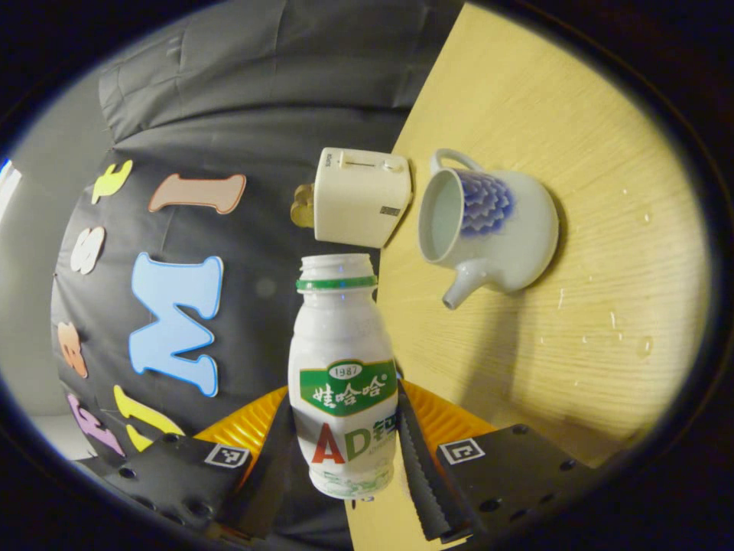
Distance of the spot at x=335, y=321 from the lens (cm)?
10
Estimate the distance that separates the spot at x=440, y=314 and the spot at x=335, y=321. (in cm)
19
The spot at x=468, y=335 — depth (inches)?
8
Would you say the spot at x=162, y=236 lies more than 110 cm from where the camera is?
nope
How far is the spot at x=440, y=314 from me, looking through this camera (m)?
0.26
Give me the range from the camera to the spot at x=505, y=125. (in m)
0.14
